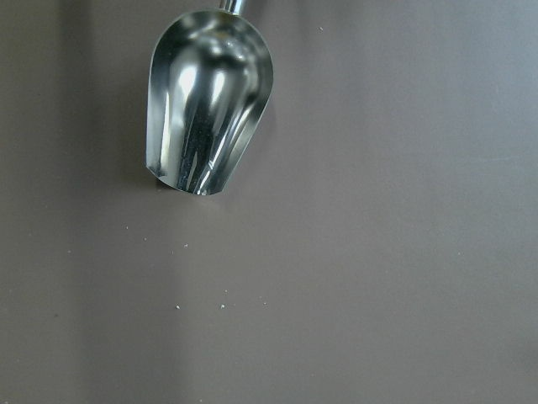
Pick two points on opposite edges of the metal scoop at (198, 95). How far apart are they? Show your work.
Physical span ≈ 9.4 cm
Endpoints: (148, 93), (267, 100)
Apparent span = √((267 - 148)² + (100 - 93)²) = 119 px
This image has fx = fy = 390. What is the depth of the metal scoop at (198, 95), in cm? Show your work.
Distance from the camera = focal length × physical span / apparent span = 390 × 9.4 / 119 = 30.8 cm
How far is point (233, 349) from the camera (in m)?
0.351
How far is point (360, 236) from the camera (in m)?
0.354
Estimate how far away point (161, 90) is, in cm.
30.9
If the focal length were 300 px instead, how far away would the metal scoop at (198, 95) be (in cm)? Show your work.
Distance from the camera = focal length × physical span / apparent span = 300 × 9.4 / 119 = 23.7 cm
